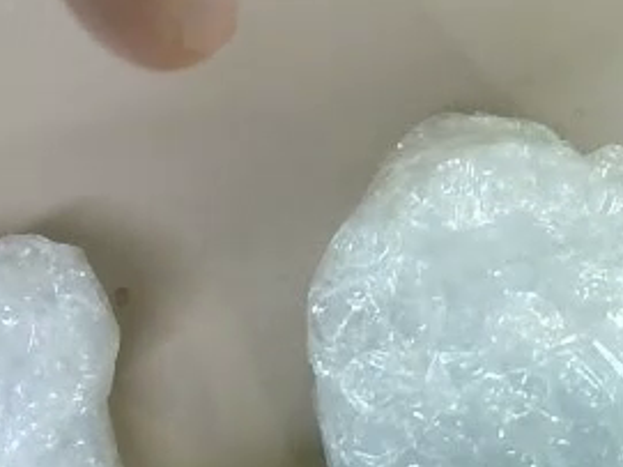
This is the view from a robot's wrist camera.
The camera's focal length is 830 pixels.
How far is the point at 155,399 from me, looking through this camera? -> 193 mm
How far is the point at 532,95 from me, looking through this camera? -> 166 mm
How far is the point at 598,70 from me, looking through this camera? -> 163 mm
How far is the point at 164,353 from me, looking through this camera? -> 191 mm
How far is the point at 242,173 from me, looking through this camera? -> 181 mm
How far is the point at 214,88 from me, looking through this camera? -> 180 mm
